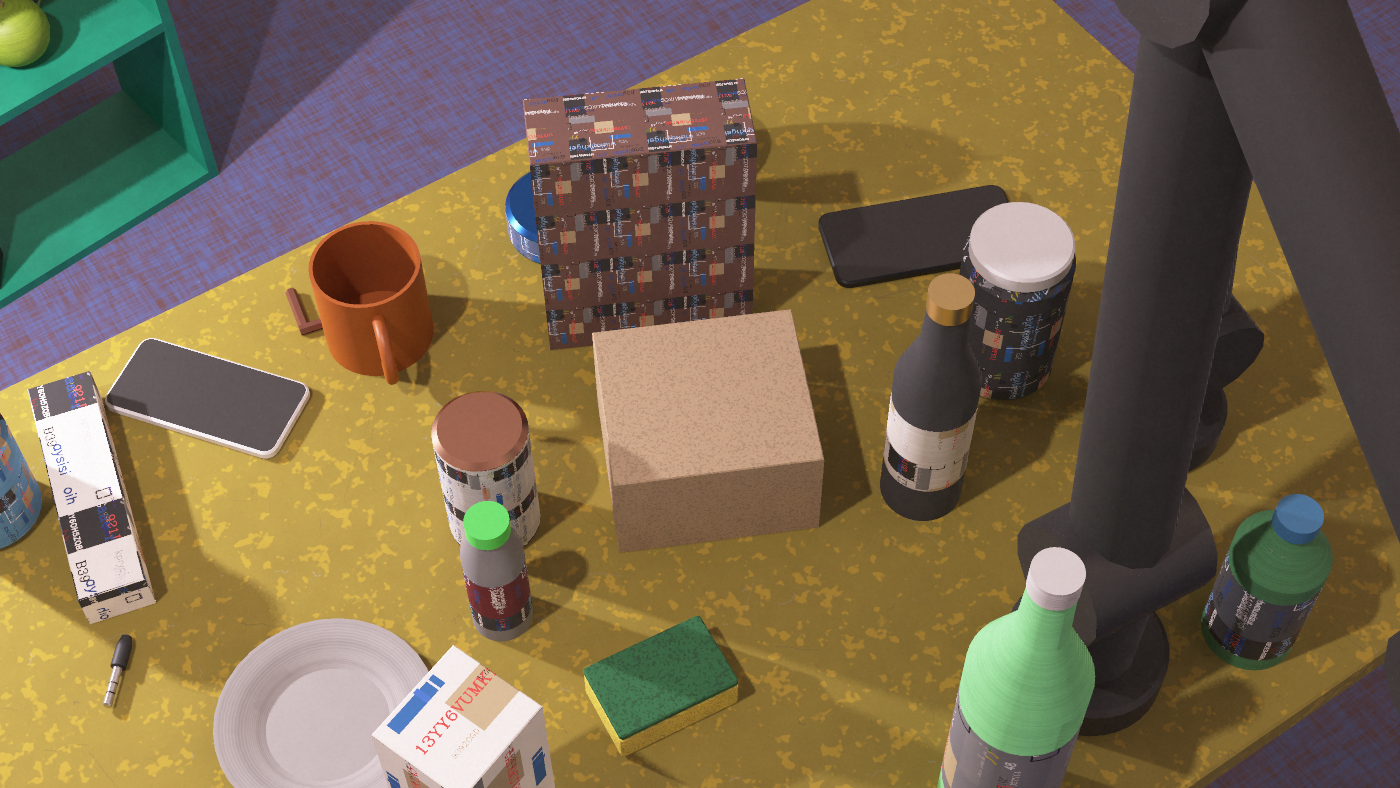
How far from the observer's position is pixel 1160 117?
94.1 cm

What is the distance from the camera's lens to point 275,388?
4.926 feet

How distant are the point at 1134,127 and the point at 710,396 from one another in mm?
494

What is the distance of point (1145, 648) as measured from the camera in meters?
1.34

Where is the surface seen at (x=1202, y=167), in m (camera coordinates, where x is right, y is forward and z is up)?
(0.242, 0.952, 0.109)

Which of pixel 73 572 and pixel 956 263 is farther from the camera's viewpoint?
pixel 956 263

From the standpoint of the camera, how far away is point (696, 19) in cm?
267.0

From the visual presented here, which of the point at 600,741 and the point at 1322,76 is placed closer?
the point at 1322,76

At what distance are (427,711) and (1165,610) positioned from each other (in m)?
0.55

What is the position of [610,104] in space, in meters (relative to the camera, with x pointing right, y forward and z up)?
(-0.063, 1.390, 0.203)

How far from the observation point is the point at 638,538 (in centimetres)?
141.3

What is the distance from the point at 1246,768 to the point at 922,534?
775 millimetres

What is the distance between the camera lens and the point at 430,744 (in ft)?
3.66

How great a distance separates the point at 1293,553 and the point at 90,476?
836mm

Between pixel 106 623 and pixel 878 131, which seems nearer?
pixel 106 623

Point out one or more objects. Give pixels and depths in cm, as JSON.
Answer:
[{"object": "box", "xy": [643, 206], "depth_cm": 140.8}, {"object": "can", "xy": [486, 460], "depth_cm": 132.6}]

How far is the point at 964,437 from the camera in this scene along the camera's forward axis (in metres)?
1.37

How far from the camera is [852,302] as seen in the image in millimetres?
1557
